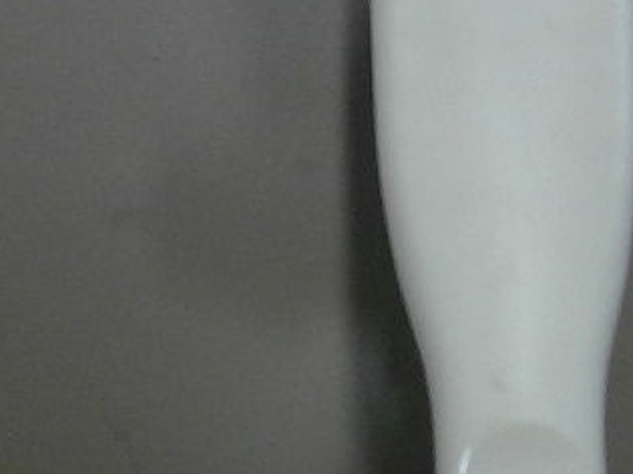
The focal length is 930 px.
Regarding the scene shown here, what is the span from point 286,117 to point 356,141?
0.065 ft

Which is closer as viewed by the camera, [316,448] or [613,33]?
[613,33]

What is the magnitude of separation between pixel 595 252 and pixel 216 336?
0.14m

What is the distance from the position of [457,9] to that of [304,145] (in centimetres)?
11.3

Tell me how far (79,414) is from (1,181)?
0.07 meters

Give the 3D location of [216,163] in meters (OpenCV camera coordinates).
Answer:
(-0.026, -0.020, 0.251)

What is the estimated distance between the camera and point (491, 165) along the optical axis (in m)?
0.14

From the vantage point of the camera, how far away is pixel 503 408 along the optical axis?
139 millimetres

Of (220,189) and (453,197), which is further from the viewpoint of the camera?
(220,189)

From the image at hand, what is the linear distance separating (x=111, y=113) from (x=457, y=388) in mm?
147

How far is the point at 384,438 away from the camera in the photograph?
0.25 metres

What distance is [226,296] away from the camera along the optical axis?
25.4 cm

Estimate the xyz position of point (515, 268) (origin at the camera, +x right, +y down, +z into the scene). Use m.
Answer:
(0.030, 0.005, 0.138)

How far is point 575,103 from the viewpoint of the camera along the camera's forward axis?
0.451ft

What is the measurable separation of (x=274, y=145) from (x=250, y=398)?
67 mm

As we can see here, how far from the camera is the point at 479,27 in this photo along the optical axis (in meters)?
0.14

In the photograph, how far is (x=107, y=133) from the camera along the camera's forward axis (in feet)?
0.84

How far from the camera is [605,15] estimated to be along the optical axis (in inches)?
5.44

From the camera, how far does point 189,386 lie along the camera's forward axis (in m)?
0.26

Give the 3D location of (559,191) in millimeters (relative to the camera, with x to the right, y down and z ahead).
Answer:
(37, -7, 138)

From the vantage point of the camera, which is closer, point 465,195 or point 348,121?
point 465,195
